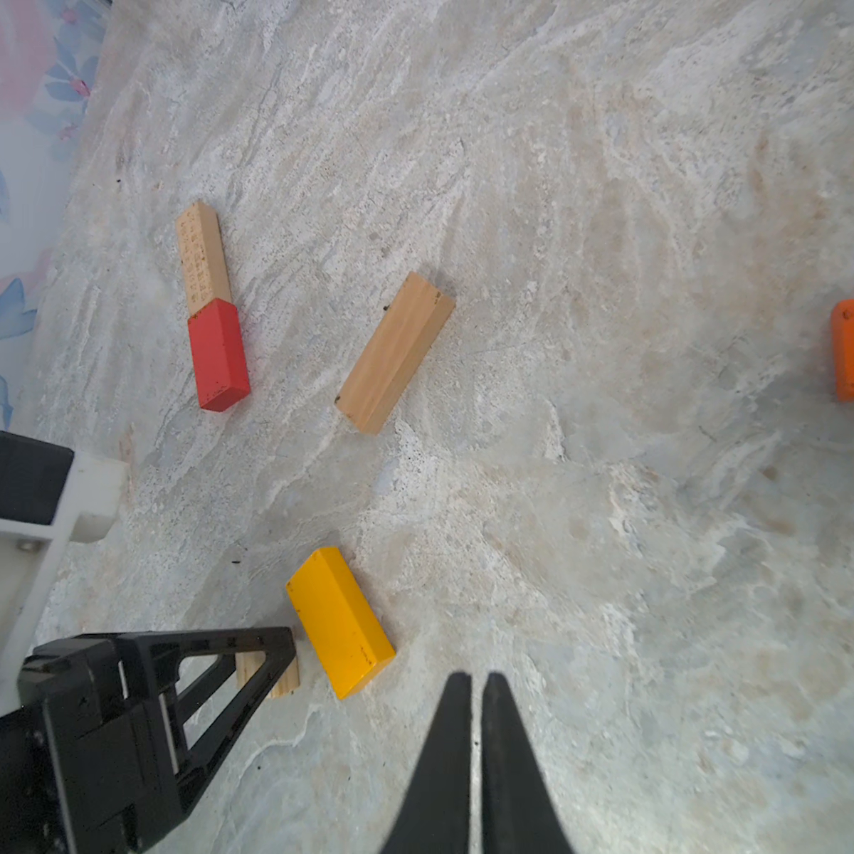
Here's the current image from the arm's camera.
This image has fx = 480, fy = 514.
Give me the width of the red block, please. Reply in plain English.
About 3.2 cm.
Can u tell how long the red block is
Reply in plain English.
That's around 6.4 cm.
